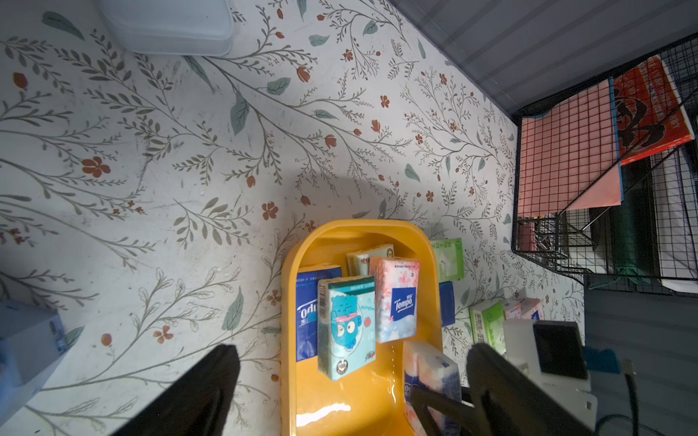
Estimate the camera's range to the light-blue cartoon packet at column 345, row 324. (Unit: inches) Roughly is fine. 8 inches
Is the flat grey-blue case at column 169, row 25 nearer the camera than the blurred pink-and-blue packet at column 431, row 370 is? yep
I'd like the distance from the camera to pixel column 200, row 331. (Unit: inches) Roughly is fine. 8 inches
